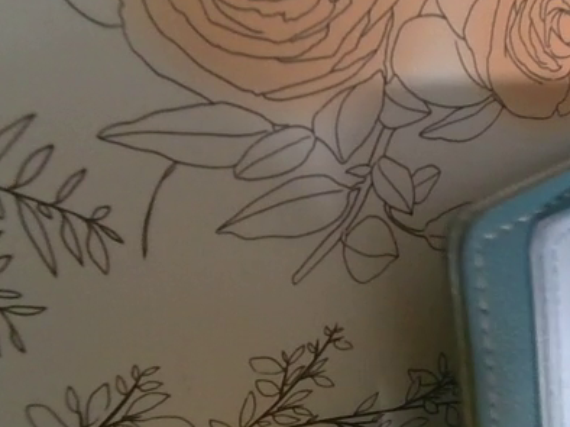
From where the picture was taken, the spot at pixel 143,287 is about 7.2 cm away.
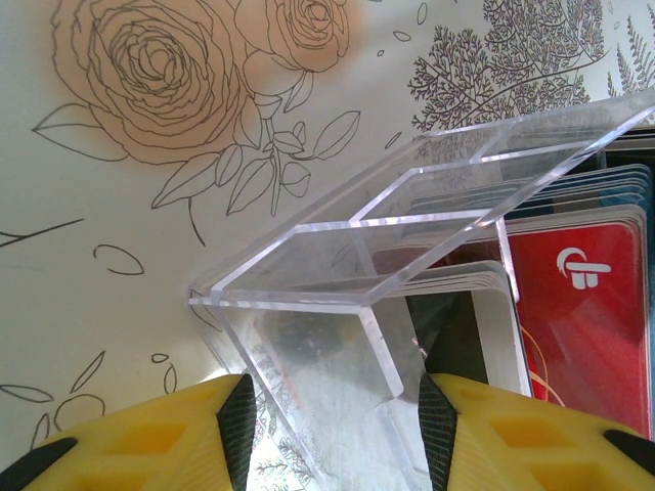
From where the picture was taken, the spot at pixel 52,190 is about 7.6 cm away.
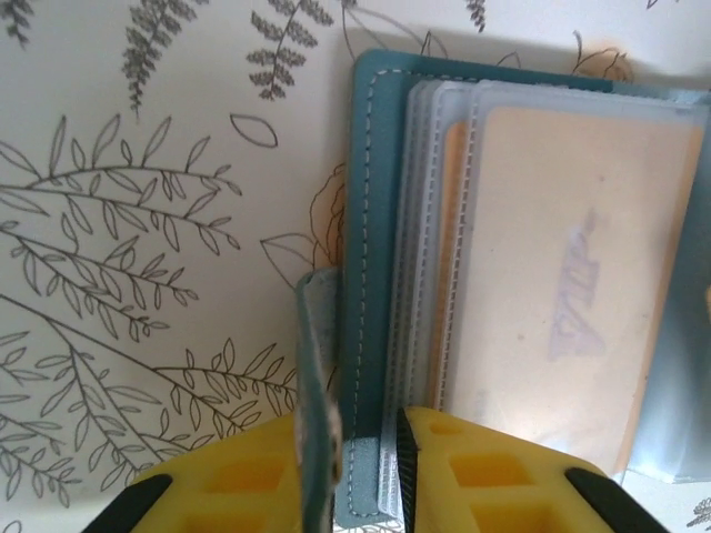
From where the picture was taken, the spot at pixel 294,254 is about 8.7 cm away.
